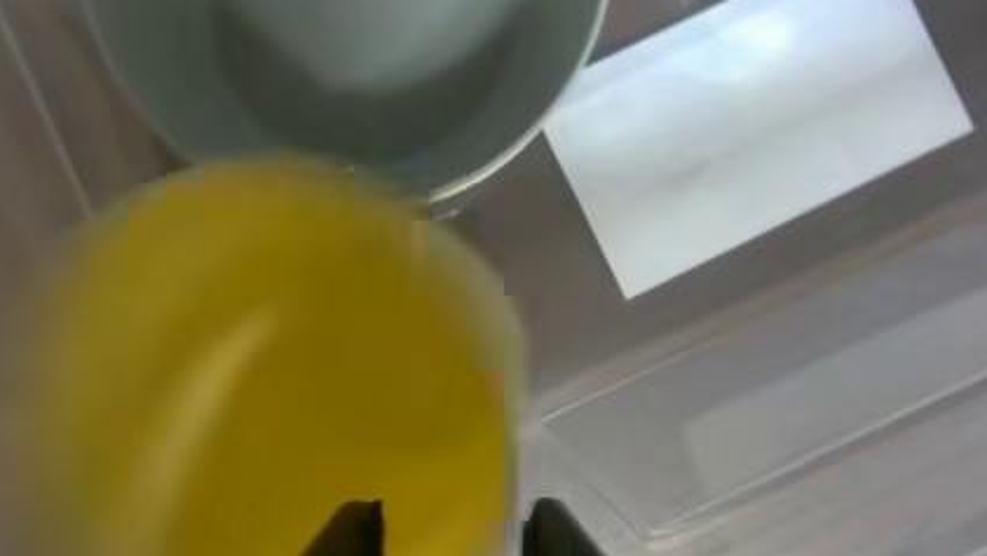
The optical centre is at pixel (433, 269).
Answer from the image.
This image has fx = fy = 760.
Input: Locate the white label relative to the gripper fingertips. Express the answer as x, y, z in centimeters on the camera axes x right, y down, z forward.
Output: (10.2, -8.2, 14.1)
